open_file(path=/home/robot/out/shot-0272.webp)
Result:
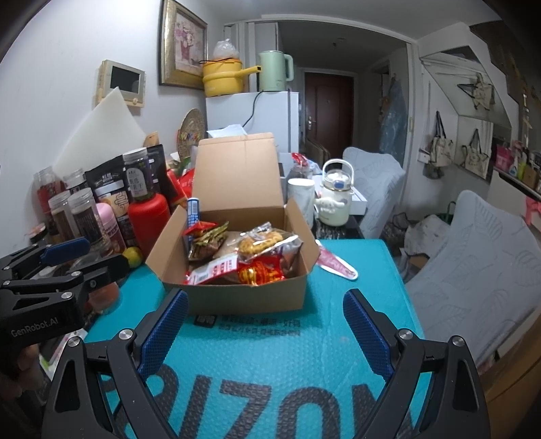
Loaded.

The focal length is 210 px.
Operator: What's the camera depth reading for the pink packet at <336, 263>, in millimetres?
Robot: Measured from the camera, the pink packet at <336, 263> is 435 mm away.
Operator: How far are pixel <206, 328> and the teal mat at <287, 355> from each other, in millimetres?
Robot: Taking depth into account, pixel <206, 328> and the teal mat at <287, 355> are 141 mm apart.
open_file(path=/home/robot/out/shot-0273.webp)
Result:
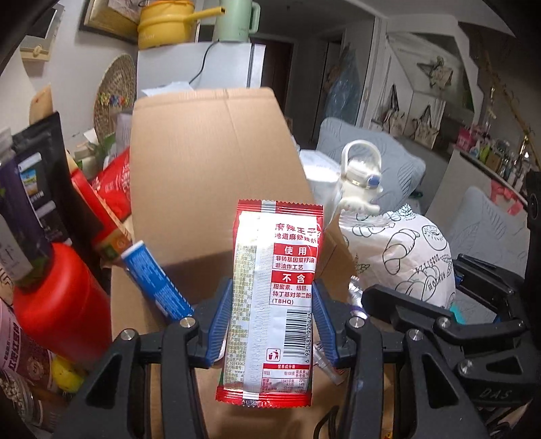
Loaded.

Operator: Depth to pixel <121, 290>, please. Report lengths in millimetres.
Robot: Along the camera's viewing axis, pixel <121, 290> is 139 mm out.
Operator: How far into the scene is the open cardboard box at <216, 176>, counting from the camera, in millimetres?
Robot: From the lens, the open cardboard box at <216, 176> is about 231 mm away.
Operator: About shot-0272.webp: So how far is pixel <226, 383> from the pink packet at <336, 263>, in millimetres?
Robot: The 3D distance between pixel <226, 383> and the pink packet at <336, 263> comes to 326 mm.
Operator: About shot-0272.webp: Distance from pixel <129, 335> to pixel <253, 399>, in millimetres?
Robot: Going straight from pixel <253, 399> to pixel <129, 335> covers 235 mm.
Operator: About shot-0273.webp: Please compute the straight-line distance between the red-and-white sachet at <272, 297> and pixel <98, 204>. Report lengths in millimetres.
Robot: Measured in 3D, the distance from the red-and-white sachet at <272, 297> to pixel <98, 204> is 206 mm.
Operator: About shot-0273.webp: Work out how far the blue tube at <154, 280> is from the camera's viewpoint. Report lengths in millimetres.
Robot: The blue tube at <154, 280> sits 162 mm from the camera.
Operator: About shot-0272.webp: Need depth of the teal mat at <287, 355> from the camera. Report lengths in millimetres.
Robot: The depth of the teal mat at <287, 355> is 264 mm.
